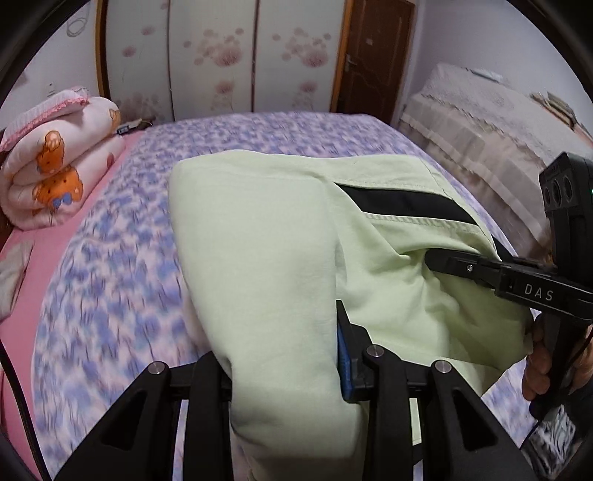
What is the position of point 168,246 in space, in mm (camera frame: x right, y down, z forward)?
(-284, -9, 459)

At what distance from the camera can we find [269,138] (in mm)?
898

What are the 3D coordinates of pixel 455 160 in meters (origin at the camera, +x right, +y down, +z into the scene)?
(1.051, -0.597, 1.138)

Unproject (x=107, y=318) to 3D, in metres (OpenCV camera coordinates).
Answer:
(-0.368, 0.133, 0.319)

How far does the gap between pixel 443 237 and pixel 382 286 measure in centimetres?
6.5

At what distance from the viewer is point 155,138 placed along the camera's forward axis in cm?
91.4

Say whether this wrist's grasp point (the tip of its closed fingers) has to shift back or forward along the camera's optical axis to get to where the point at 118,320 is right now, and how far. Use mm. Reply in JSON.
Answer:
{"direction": "forward", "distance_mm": 194}

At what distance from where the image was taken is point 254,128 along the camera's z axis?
988 mm

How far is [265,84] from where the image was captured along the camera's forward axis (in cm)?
152.9

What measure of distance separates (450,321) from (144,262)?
534 mm

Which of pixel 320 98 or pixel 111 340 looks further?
pixel 320 98

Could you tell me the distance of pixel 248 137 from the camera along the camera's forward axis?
903 millimetres

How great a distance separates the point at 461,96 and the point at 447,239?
70.96 inches

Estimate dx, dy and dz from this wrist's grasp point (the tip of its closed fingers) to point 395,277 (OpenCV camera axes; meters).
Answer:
(0.075, -0.015, 0.028)

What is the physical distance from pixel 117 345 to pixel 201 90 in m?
1.95

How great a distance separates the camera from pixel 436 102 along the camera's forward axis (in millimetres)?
1228

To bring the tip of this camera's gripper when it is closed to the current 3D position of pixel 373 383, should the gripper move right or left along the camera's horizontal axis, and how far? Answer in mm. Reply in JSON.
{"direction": "right", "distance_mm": 27}

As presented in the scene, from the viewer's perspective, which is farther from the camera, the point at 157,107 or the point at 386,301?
the point at 157,107

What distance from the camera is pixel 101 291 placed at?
0.35m

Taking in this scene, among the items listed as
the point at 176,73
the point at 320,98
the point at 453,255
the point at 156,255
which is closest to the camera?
the point at 453,255

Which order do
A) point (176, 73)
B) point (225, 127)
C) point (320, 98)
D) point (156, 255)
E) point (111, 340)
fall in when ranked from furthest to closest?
1. point (320, 98)
2. point (176, 73)
3. point (225, 127)
4. point (156, 255)
5. point (111, 340)

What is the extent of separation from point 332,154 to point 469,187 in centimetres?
95.0

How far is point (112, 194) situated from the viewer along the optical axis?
1.848 ft

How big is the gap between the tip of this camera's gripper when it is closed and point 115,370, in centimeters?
37.6

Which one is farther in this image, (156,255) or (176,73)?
(176,73)

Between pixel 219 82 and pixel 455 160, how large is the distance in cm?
186.6

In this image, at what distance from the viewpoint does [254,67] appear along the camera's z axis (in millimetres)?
1386
